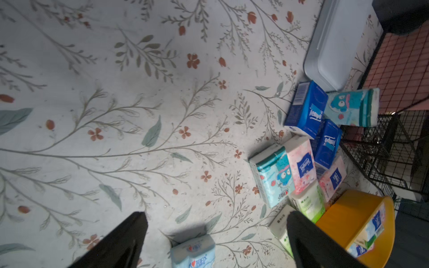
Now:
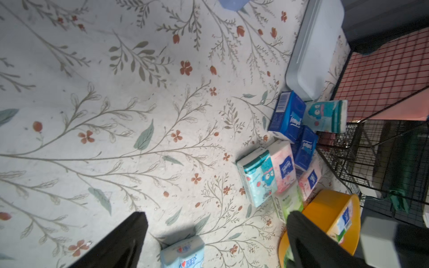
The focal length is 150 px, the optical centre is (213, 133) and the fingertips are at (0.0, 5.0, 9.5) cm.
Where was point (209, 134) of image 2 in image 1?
[219, 130]
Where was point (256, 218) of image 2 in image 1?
[271, 219]
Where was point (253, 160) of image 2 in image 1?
[267, 158]
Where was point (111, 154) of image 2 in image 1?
[120, 151]
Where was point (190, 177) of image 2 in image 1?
[199, 175]
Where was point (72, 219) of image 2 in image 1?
[85, 214]
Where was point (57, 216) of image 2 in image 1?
[71, 211]
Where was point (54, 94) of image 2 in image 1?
[64, 93]
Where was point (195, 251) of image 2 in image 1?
[205, 251]
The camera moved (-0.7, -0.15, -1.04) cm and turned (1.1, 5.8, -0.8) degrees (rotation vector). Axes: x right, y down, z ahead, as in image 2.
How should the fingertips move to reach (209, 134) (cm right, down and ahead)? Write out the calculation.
In image 1: (219, 130)
Lens distortion: small
Without the rotation = (219, 130) rotated by (-1.1, -5.8, 0.8) degrees = (204, 133)
Shift in x = 204 - 209 = -5 px, too small to triangulate
Estimated depth ≈ 21.1 cm
Right of the camera = (x - centre x) · depth / focal length = (209 - 213) · 21.1 / 150 = -0.6 cm
Down from the camera = (y - centre y) · depth / focal length = (134 - 133) · 21.1 / 150 = 0.1 cm
Offset = (right, down, depth) - fingertips = (-0.6, 0.1, 21.1) - (0.0, 5.0, 9.5) = (-0.6, -4.9, 11.6) cm
Between the fingers? no
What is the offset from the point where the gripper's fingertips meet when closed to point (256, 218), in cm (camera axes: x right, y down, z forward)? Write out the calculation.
In image 1: (271, 219)
Lens distortion: small
Without the rotation = (271, 219) rotated by (-1.1, -5.8, 0.8) degrees = (254, 221)
Shift in y = 221 - 218 = 3 px, too small to triangulate
Estimated depth ≈ 27.6 cm
Right of the camera ≈ 7.9 cm
Down from the camera ≈ 14.6 cm
Offset = (right, down, depth) - fingertips = (7.9, 14.6, 27.6) - (0.0, 5.0, 9.5) = (7.9, 9.6, 18.1) cm
Between the fingers? no
